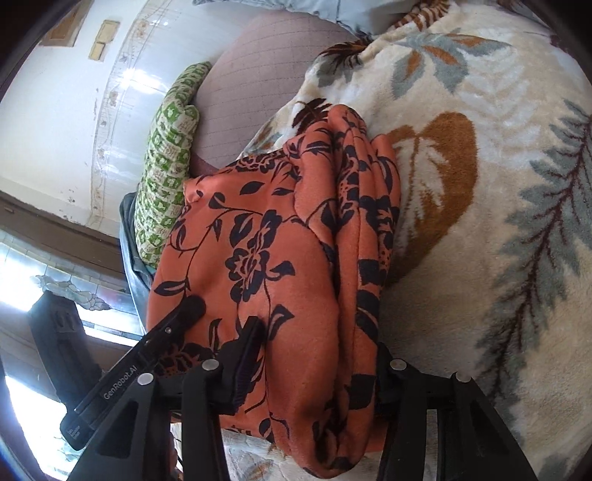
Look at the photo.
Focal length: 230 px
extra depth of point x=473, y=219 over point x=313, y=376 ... 1.0 inches
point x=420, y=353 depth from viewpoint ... 4.3 inches
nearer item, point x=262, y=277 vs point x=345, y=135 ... point x=262, y=277
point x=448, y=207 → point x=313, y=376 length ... 5.0 inches
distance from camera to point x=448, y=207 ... 4.8 inches
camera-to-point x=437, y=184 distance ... 5.2 inches
